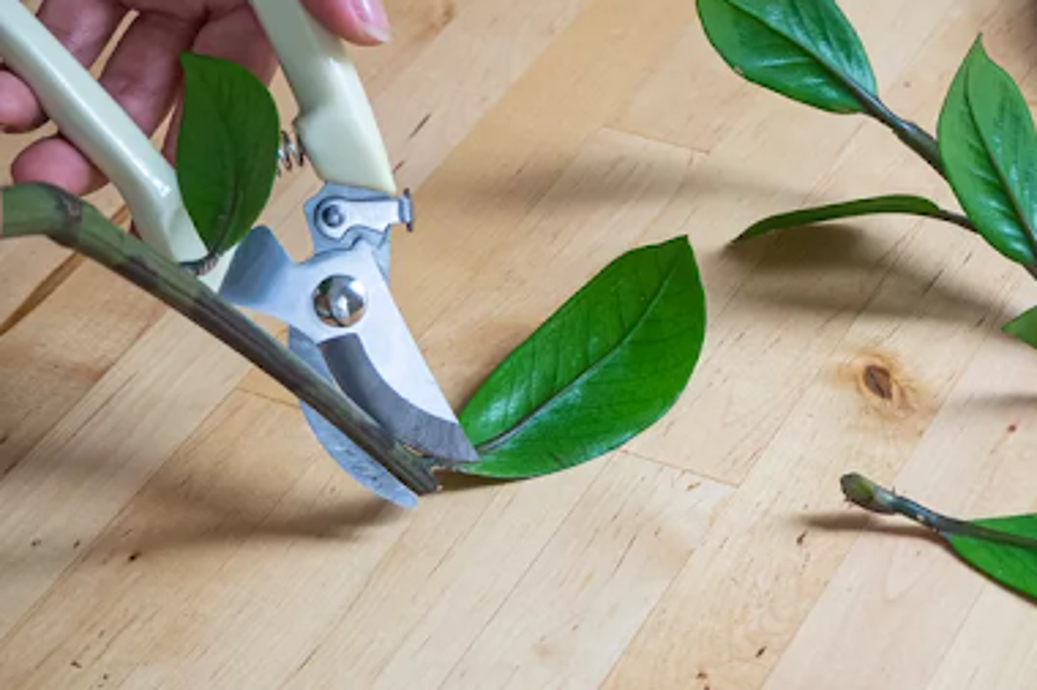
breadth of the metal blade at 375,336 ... 2.0 centimeters
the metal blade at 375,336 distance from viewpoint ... 59.2 centimeters
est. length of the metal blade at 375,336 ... 6.8 centimeters
